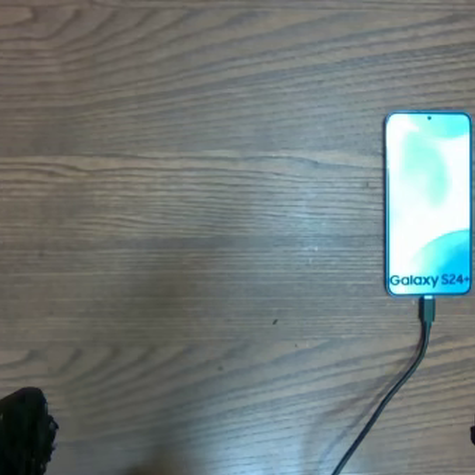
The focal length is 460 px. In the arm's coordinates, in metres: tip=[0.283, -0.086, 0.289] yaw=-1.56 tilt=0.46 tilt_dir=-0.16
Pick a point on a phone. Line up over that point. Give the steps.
Phone: pixel (427, 134)
Going straight down, the gripper lands at: (243, 290)
Offset right in the image ≈ 0.157 m
Offset up in the image ≈ 0.136 m
Image right, in the arm's axes = (cos(yaw), sin(yaw)) = (cos(-1.56), sin(-1.56)) = (0.011, -1.000)
Image up, in the arm's axes = (-sin(yaw), cos(yaw)) = (1.000, 0.011)
Move = offset right × image right + offset up × image up = 0.157 × (0.011, -1.000) + 0.136 × (1.000, 0.011) = (0.138, -0.156) m
New position = tip + move = (0.283, -0.086) + (0.138, -0.156) = (0.421, -0.242) m
Distance to move = √(0.138² + (-0.156)²) = 0.208 m
Lined up already (within 0.02 m)? 0.208 ≥ 0.02, so no
